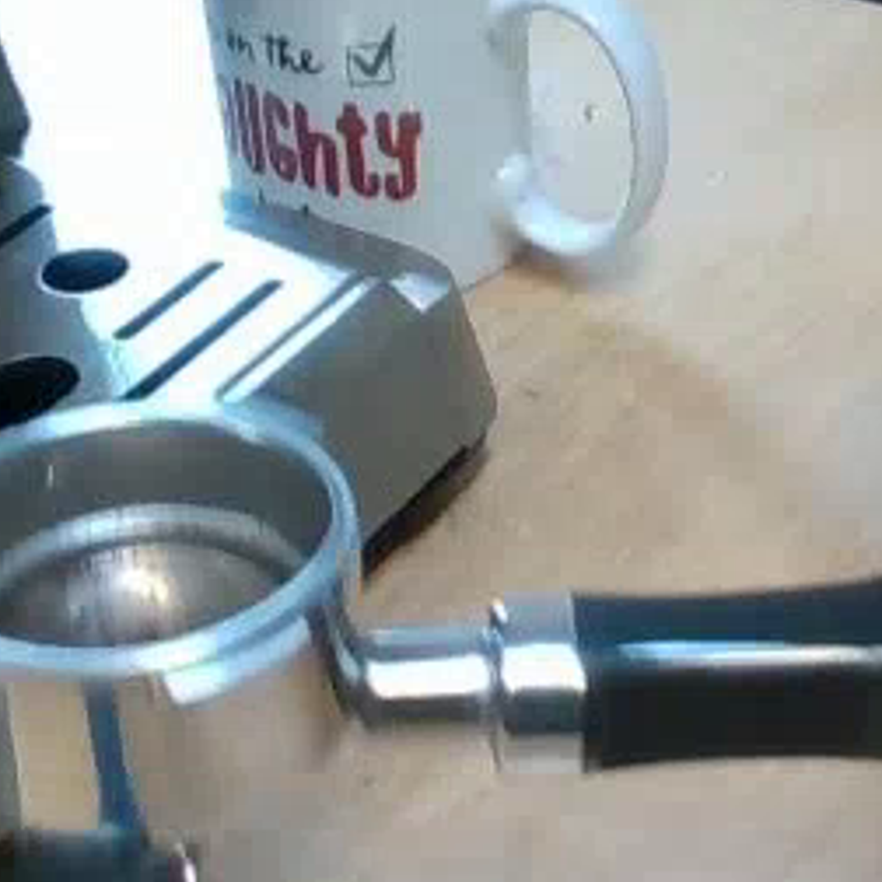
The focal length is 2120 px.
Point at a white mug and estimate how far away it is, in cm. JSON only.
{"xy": [372, 1], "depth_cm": 49.5}
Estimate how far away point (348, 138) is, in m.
0.518
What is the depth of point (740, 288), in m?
0.558
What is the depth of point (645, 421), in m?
0.512
